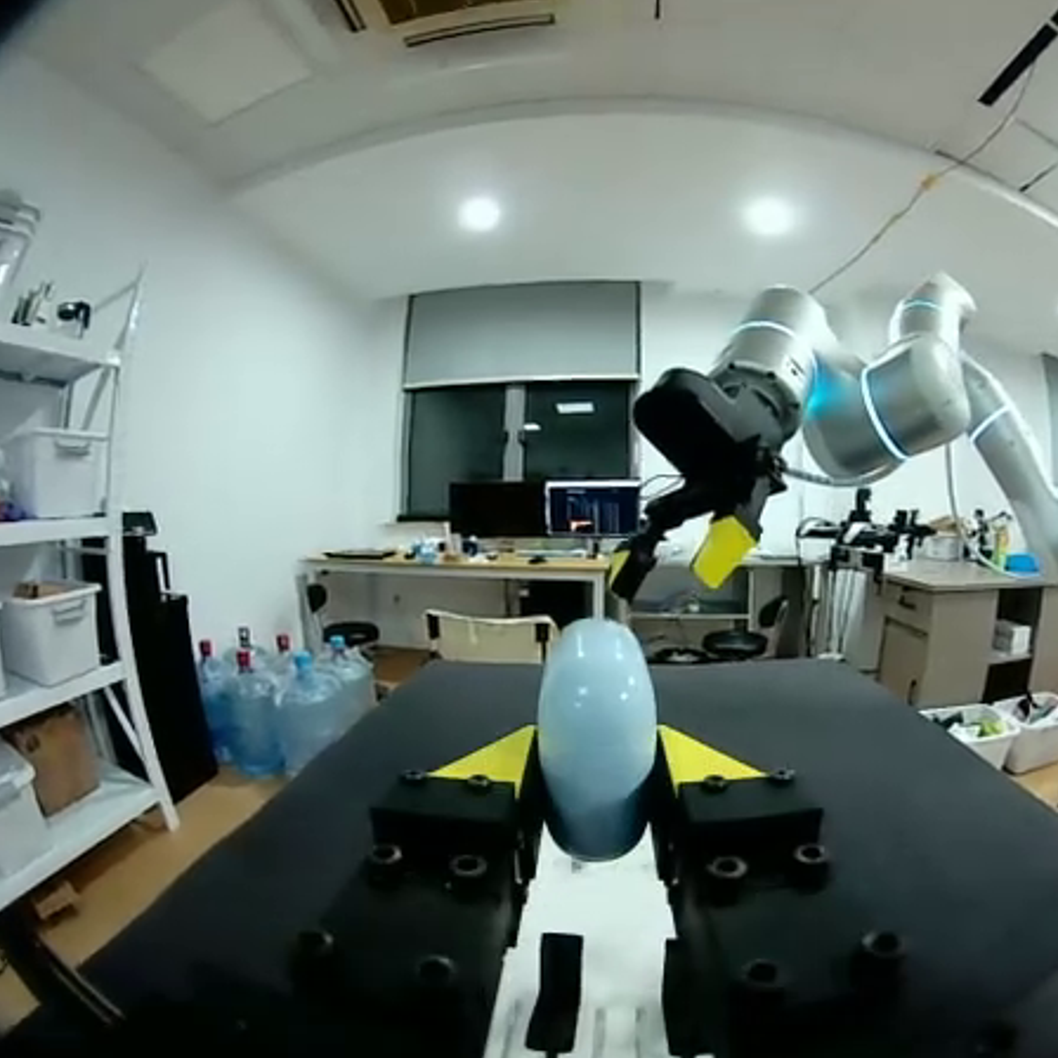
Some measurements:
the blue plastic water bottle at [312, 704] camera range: 139.7 cm
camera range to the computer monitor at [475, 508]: 276.3 cm
